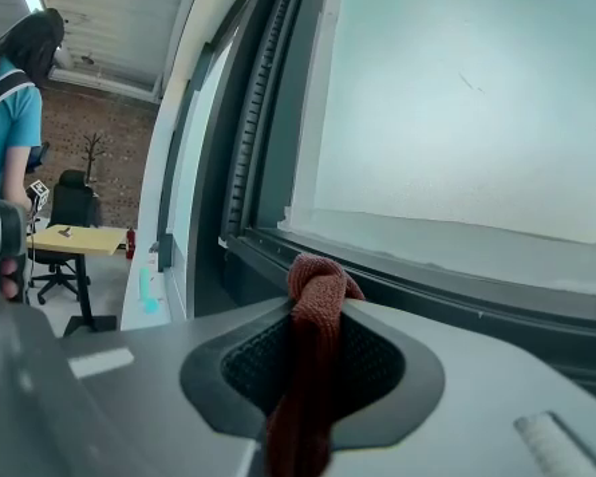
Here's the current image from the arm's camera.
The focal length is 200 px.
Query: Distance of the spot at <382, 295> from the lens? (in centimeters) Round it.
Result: 12 cm or so.
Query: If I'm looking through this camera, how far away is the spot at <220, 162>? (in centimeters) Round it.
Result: 26 cm or so.
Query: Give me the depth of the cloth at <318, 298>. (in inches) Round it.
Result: About 4 in from the camera.
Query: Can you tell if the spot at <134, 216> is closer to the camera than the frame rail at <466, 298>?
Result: no
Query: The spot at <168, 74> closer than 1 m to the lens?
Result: no
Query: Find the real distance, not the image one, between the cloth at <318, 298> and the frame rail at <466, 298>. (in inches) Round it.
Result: Roughly 3 in.
